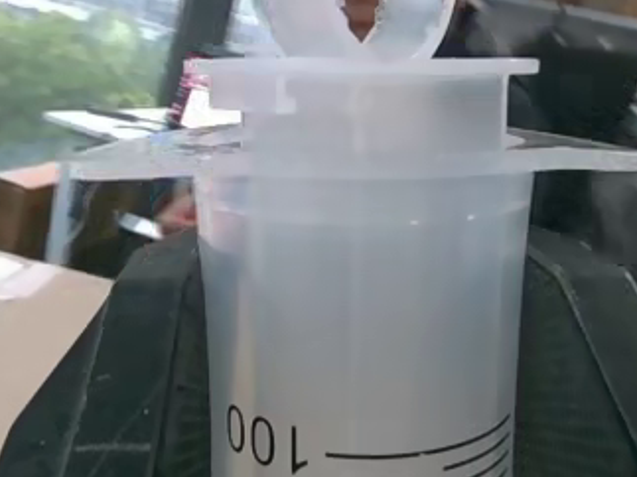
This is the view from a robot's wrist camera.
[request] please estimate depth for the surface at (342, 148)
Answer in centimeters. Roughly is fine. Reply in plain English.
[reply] The z-distance from the camera to the surface at (342, 148) is 7 centimeters.
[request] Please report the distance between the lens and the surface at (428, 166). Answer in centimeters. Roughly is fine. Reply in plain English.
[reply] In this image, the depth of the surface at (428, 166) is roughly 7 centimeters.
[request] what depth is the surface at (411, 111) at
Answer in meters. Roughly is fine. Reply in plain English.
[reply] The distance between the lens and the surface at (411, 111) is 0.07 meters.
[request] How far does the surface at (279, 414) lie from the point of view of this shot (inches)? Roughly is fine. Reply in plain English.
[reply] The camera is separated from the surface at (279, 414) by 3 inches.
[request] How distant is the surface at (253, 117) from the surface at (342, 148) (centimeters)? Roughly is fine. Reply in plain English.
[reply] The surface at (253, 117) lies at a distance from the surface at (342, 148) of about 1 centimeter.
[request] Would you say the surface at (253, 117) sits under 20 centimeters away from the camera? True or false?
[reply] true
